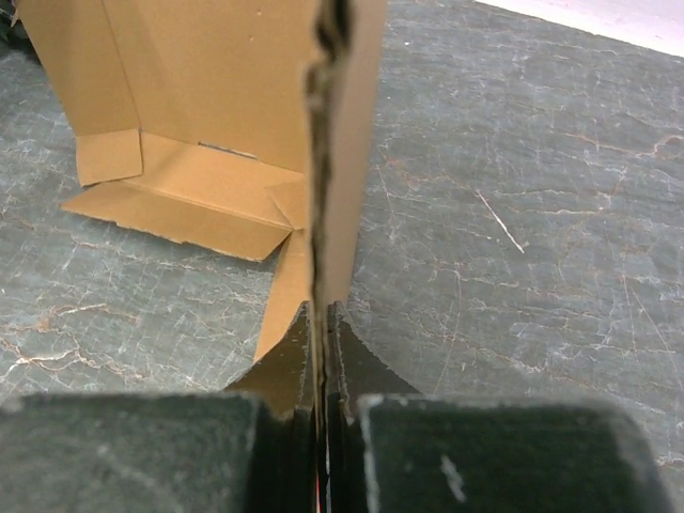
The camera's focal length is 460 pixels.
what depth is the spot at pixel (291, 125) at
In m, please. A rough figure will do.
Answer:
0.36 m from the camera.
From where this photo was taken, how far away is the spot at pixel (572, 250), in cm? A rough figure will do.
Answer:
Roughly 37 cm from the viewpoint.
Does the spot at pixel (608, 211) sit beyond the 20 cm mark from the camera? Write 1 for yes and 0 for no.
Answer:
1
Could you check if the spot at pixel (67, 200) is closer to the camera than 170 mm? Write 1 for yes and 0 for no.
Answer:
0
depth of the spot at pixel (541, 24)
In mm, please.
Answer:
Around 538 mm.
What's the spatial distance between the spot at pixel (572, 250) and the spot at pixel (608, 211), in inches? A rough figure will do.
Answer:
~2 in
